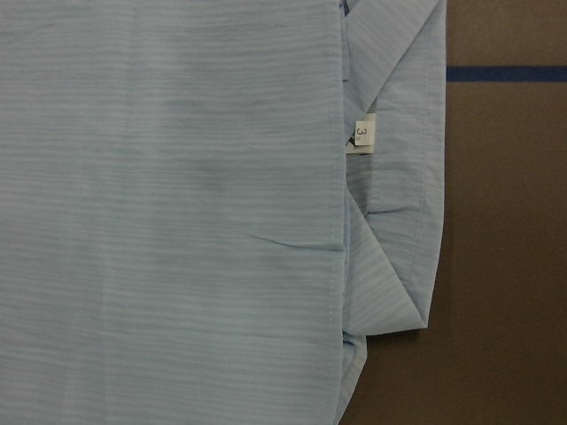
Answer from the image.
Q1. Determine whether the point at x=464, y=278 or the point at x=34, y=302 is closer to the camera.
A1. In this photo, of the point at x=464, y=278 and the point at x=34, y=302, the one closer to the camera is the point at x=464, y=278.

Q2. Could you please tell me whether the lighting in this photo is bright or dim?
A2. Fairly dim

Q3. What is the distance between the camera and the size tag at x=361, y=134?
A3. From the lens, the size tag at x=361, y=134 is about 253 mm away.

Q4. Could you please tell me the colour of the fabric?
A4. Light blue

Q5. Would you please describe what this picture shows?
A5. A folded, finely striped garment with a small label lies on a brown surface that has a dark stripe across it.

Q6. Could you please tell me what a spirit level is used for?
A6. It is used to check whether a surface is perfectly horizontal or vertical.

